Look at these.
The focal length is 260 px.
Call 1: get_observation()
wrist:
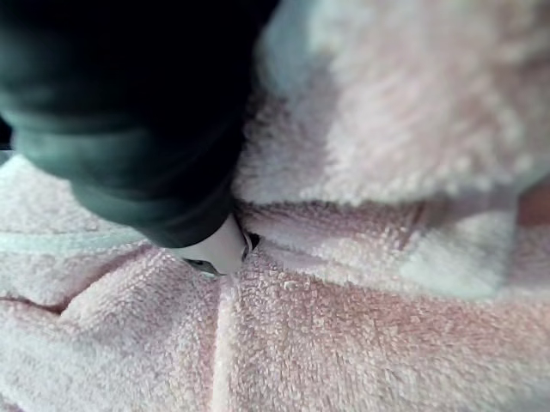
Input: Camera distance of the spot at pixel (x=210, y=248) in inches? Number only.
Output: 3.3
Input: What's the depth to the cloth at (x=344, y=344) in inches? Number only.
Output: 3.6
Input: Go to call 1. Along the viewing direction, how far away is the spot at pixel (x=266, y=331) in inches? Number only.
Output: 3.7
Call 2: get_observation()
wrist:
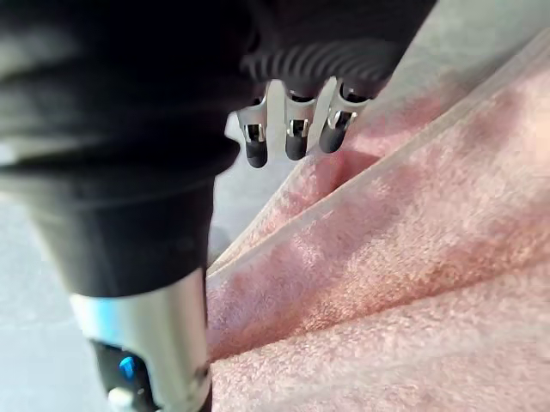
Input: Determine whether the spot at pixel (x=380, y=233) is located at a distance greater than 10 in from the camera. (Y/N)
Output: N
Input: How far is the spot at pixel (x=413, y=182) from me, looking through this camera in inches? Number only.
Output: 5.4
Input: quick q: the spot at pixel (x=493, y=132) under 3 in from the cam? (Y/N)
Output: N
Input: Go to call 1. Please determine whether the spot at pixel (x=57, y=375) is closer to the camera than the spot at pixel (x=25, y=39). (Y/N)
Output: N
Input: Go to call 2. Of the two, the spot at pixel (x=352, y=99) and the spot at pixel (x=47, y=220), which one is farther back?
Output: spot at pixel (x=352, y=99)
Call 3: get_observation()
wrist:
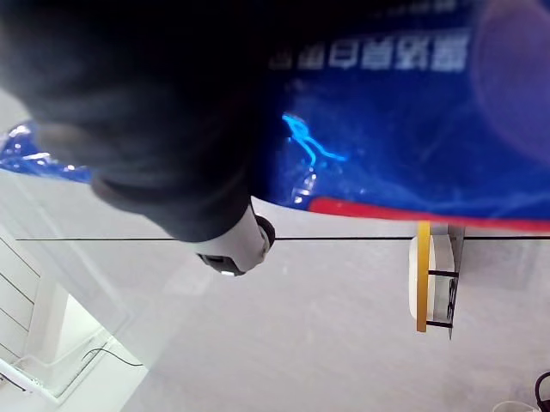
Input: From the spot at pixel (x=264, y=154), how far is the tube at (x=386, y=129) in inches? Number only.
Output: 1.6
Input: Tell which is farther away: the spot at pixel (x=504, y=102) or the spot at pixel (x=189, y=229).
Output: spot at pixel (x=189, y=229)
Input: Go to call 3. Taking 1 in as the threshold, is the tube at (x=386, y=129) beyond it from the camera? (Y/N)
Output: Y
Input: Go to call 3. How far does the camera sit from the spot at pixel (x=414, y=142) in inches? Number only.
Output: 2.9
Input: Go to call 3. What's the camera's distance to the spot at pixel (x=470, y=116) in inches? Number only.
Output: 2.6
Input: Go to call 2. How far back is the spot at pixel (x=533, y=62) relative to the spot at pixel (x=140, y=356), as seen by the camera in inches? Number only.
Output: 2.9
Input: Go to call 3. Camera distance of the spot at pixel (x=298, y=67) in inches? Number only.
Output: 2.9
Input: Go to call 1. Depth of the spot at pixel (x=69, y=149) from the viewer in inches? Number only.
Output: 2.2
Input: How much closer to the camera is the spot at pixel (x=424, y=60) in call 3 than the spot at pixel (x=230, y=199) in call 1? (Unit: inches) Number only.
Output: 0.8
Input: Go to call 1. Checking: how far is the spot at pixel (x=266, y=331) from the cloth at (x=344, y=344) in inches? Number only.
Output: 1.1
